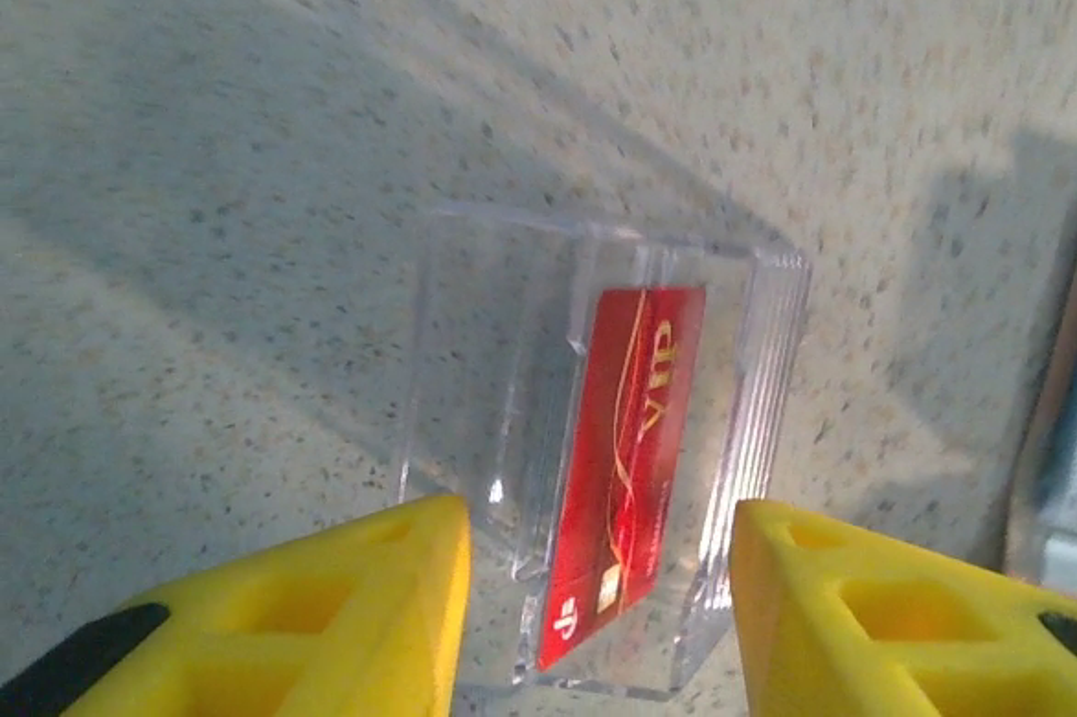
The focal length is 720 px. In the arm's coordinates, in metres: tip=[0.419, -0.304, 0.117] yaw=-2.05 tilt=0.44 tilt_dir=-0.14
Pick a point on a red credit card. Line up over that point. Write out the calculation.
Red credit card: pixel (647, 330)
Spot straight below the gripper: (651, 397)
Offset right in the image ≈ 0.000 m
Offset up in the image ≈ 0.017 m
Image right, in the arm's axes = (cos(yaw), sin(yaw)) = (cos(-2.05), sin(-2.05)) = (-0.461, -0.887)
Image up, in the arm's axes = (-sin(yaw), cos(yaw)) = (0.887, -0.461)
Move = offset right × image right + offset up × image up = 0.000 × (-0.461, -0.887) + 0.017 × (0.887, -0.461) = (0.015, -0.008) m
Goal = tip + move = (0.419, -0.304) + (0.015, -0.008) = (0.434, -0.312) m
Distance to move = √(0.015² + (-0.008)²) = 0.017 m
Lined up already (within 0.02 m)? 0.017 < 0.02, so yes
